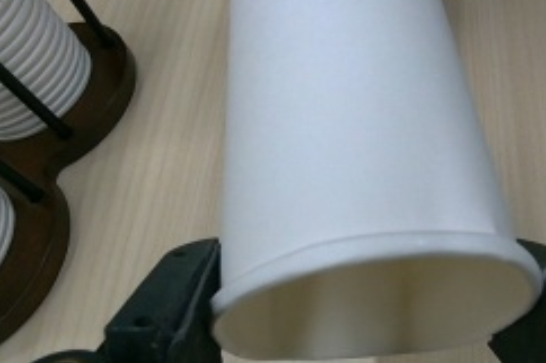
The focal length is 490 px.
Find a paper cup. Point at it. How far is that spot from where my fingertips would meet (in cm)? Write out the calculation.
Where the fingertips would meet: at (362, 269), depth ≈ 11.4 cm
Paper cup: at (328, 98), depth ≈ 7.2 cm
Forward = object depth - fingertip depth = 7.2 - 11.4 = -4.2 cm
Right of the fingertips ≈ -0.8 cm
Down from the fingertips ≈ -2.8 cm
Straight-line distance = sqrt(forward^2 + right^2 + down^2) = sqrt((-4.2)^2 + (-0.8)^2 + (-2.8)^2) = 5.1 cm
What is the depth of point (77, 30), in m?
0.293
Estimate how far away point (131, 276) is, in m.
0.221
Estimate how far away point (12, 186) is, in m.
0.228
